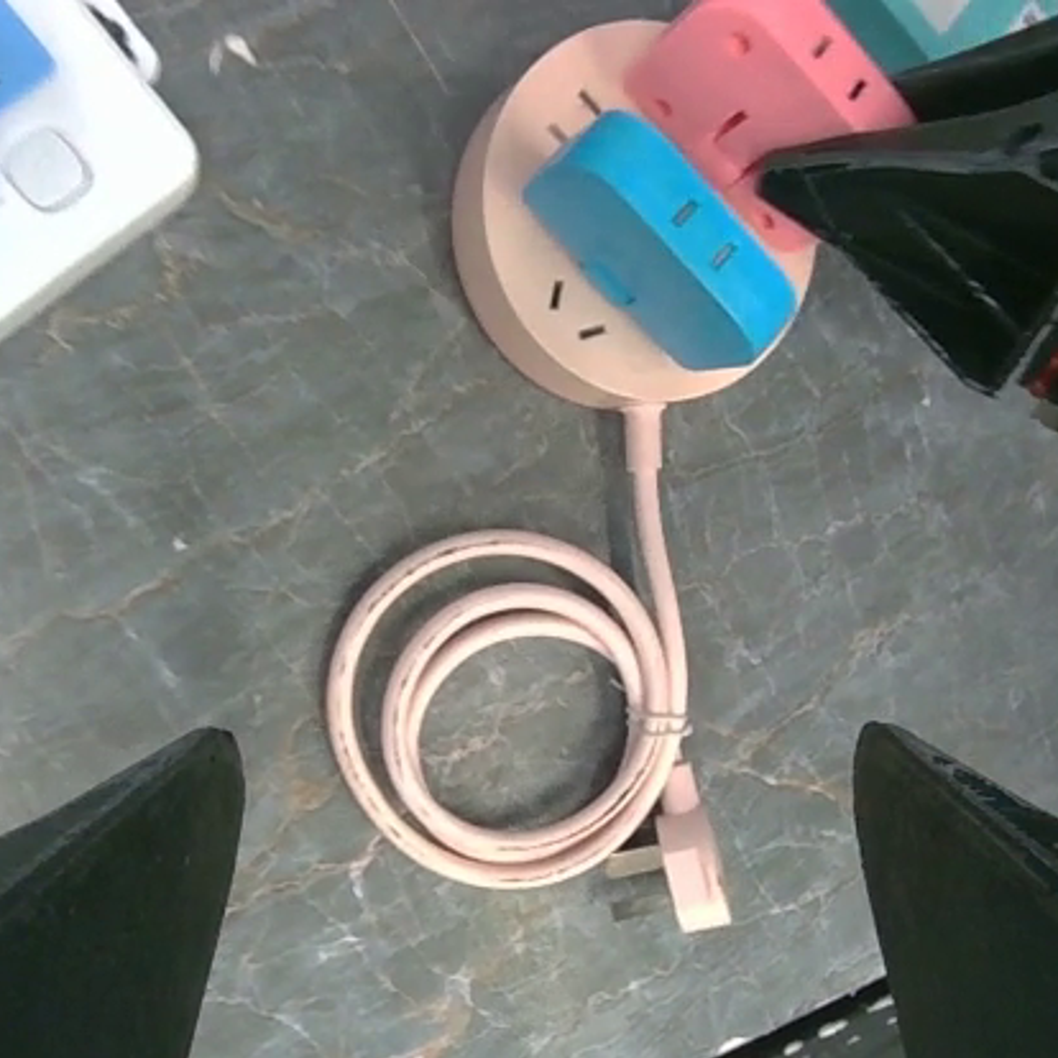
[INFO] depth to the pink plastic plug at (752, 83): 258 mm.
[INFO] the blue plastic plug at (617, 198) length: 62 mm.
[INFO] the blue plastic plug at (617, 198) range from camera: 237 mm.
